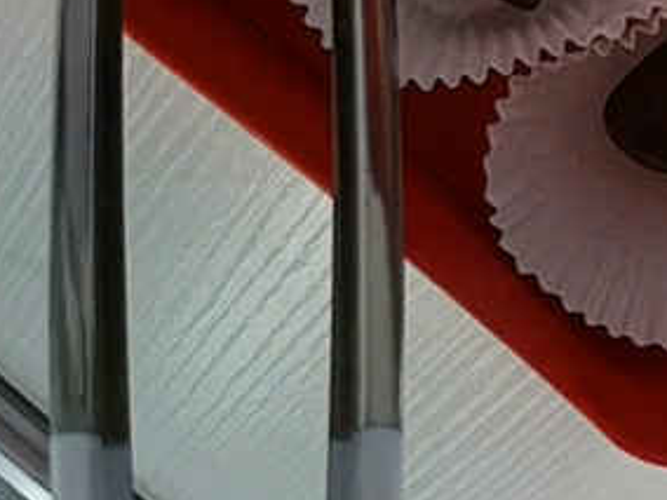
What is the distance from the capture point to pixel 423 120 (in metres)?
0.167

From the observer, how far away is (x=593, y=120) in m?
0.159

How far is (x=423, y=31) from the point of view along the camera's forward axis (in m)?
0.148

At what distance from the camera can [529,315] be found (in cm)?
14.2

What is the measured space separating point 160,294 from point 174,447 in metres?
0.047

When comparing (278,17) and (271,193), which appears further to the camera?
(271,193)

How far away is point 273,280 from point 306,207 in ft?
0.067

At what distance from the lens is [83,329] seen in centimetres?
5.9

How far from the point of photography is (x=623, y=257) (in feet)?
0.520

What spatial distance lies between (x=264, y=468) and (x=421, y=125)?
105 millimetres

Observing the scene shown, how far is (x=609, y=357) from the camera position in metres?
0.148

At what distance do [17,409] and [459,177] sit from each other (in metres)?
0.146

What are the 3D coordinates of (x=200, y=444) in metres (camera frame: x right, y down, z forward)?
(-0.036, 0.054, 0.217)

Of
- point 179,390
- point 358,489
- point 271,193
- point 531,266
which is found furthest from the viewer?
point 179,390

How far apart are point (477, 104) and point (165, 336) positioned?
0.101 metres

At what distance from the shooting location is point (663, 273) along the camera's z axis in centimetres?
15.6

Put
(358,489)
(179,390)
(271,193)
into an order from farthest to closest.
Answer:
(179,390), (271,193), (358,489)

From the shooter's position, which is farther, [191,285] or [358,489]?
[191,285]

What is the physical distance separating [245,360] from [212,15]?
9.1cm

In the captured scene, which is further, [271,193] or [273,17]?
[271,193]

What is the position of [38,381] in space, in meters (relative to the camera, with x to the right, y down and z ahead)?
(-0.086, 0.038, 0.223)

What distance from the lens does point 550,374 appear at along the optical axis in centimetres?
12.6

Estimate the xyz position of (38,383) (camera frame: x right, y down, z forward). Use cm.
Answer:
(-8.6, 3.9, 22.3)
